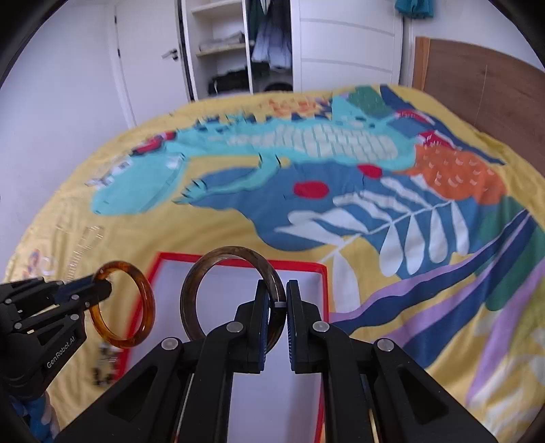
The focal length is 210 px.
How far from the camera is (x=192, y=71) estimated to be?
990 millimetres

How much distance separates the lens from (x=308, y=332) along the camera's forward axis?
0.251 feet

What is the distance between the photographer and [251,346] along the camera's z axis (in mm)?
70

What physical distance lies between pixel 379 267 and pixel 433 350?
125 mm

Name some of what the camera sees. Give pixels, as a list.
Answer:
- dark brown bangle (204, 272)
- amber bangle (143, 290)

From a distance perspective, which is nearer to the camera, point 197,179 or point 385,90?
point 197,179

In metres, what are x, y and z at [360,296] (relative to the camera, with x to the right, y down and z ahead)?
(0.094, 0.073, 0.219)

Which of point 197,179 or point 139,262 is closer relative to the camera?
point 139,262

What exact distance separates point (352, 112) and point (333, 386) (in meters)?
0.818

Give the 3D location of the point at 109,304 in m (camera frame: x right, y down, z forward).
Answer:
(-0.251, 0.108, 0.225)

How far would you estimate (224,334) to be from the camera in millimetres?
71

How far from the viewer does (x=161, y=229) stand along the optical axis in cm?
31.3

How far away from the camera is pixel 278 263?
22.7 cm

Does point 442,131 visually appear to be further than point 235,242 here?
Yes

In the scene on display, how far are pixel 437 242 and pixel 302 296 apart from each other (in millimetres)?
224

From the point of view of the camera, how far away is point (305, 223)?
0.286 metres

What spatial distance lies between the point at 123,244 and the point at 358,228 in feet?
1.264

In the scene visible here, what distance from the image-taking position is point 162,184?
0.409 meters
